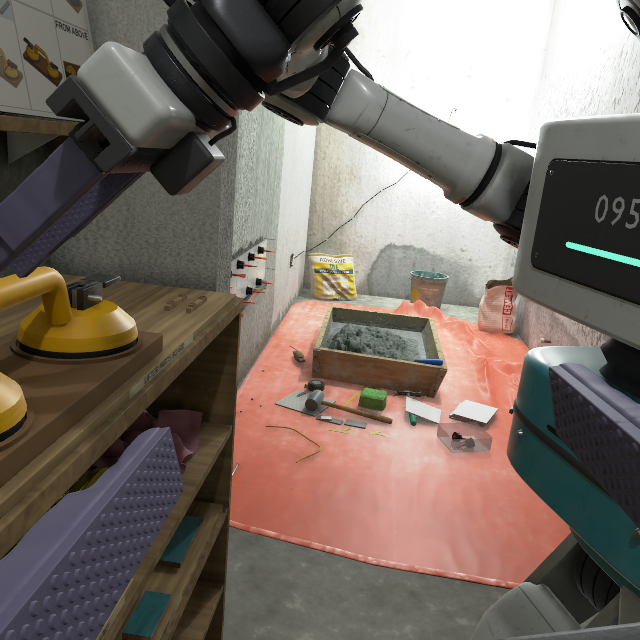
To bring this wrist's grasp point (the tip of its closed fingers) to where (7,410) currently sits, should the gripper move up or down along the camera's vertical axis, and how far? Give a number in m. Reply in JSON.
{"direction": "down", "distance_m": 0.026}

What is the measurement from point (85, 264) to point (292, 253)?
3.054 meters

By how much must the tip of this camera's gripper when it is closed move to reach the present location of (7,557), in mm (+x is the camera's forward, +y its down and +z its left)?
(-70, 16, 84)

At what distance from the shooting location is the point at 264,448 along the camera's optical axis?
2219 millimetres

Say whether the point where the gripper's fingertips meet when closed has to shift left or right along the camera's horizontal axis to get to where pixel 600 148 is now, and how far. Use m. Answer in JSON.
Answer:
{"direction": "right", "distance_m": 0.202}

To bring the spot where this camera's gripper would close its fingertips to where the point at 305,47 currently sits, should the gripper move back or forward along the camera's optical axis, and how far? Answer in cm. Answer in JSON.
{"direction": "forward", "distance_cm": 13.3}

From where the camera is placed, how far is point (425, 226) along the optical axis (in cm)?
468.8

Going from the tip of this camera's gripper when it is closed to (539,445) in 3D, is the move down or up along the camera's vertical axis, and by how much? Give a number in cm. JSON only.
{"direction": "down", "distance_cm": 7.6}

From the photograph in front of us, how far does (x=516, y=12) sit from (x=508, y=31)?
0.131 meters

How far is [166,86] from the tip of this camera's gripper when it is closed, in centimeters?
22.5

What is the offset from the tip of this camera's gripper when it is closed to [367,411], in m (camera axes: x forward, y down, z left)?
(2.425, 0.365, -0.195)

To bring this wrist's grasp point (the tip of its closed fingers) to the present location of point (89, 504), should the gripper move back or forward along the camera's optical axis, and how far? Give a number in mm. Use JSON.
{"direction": "back", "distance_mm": 51}

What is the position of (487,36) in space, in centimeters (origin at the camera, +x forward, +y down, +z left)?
(429.8, -203.8, -120.4)

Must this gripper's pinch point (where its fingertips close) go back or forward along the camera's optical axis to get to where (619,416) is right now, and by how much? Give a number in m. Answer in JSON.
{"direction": "back", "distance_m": 0.055}

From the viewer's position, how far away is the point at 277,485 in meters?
1.982

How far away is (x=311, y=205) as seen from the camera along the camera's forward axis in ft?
15.558

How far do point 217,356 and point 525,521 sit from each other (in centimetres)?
133.2

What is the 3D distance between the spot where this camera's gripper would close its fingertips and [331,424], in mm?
2299

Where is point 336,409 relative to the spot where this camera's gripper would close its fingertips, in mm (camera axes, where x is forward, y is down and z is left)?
(2416, 355, -59)

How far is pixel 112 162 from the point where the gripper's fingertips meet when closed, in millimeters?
196
